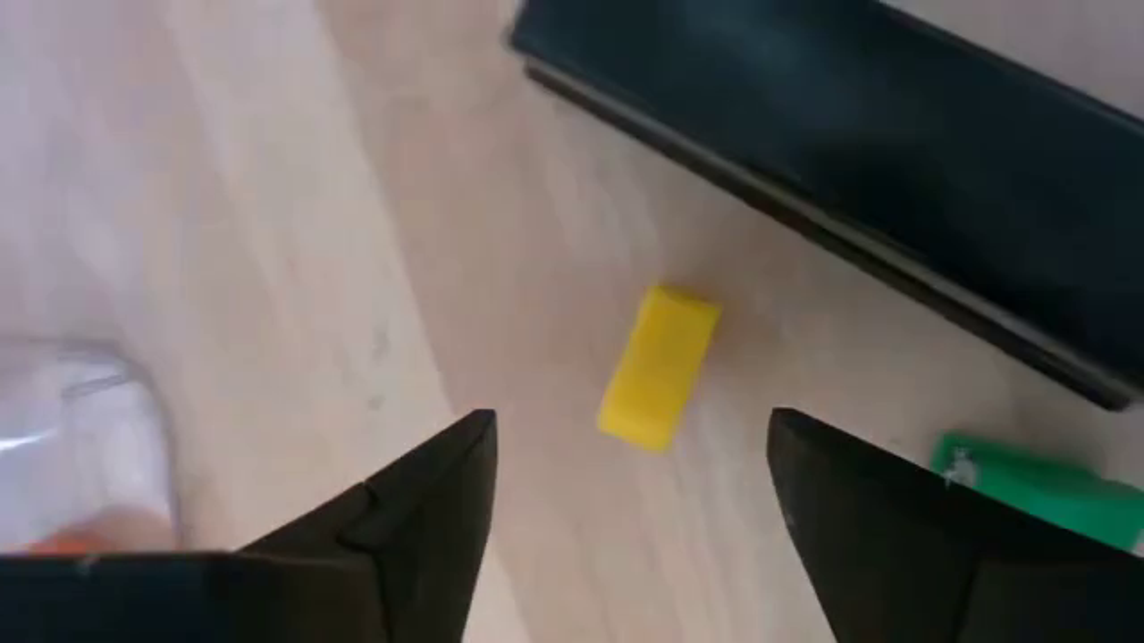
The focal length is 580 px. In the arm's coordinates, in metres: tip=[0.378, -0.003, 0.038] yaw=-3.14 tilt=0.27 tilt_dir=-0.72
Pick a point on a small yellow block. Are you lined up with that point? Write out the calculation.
Small yellow block: pixel (656, 372)
Where the gripper would land: (644, 390)
Error right in the image ≈ 0.003 m
Error up in the image ≈ 0.004 m
Image right, in the arm's axes = (cos(yaw), sin(yaw)) = (cos(-3.14), sin(-3.14)) = (-1.000, -0.002)
Image up, in the arm's axes = (-sin(yaw), cos(yaw)) = (0.002, -1.000)
Move = error right · image right + error up · image up = 0.003 · (-1.000, -0.002) + 0.004 · (0.002, -1.000) = (-0.003, -0.004) m
Target = tip + move = (0.378, -0.003) + (-0.003, -0.004) = (0.375, -0.007) m
Distance to move = √((-0.003)² + (-0.004)²) = 0.005 m
Lined up (within 0.02 m)? 0.005 < 0.02, so yes
